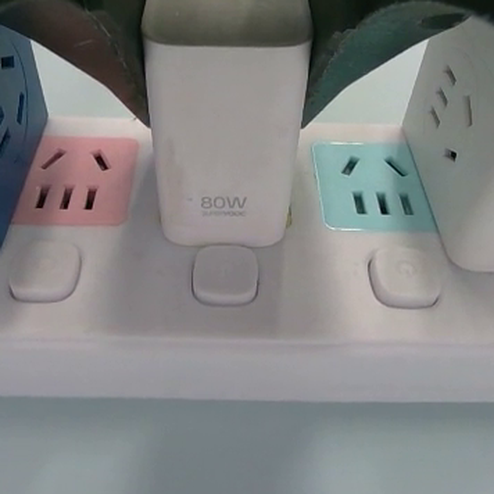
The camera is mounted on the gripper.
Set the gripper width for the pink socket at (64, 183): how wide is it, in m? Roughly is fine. 0.03 meters
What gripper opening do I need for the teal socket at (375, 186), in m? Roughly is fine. 0.03 meters
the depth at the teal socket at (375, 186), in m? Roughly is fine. 0.15 meters
